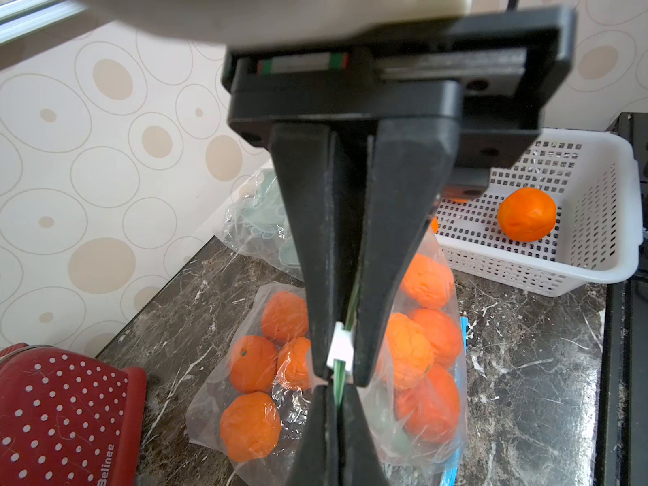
**Does the orange near column 250, row 424 measure wider than 10 cm across? Format: JSON**
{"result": false}

**Find the distance between the orange near column 250, row 424 and the camera. Use centimetres. Round it. Format: JSON**
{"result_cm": 32}

